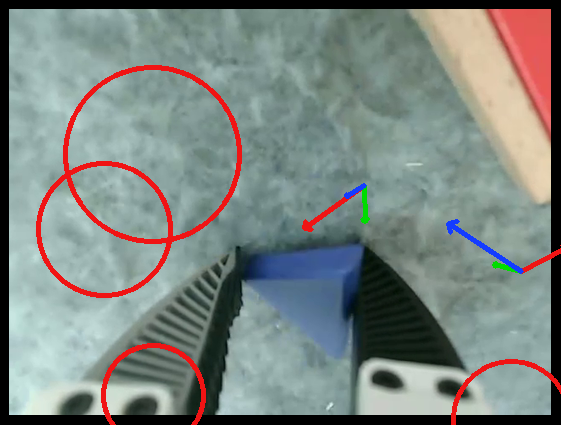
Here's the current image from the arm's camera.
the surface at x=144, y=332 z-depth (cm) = 9.0
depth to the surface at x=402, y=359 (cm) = 8.1
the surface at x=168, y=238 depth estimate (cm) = 11.1
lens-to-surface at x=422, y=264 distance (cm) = 11.7
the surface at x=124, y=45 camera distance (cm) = 8.4
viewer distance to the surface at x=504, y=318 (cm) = 13.1
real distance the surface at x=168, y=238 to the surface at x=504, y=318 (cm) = 11.4
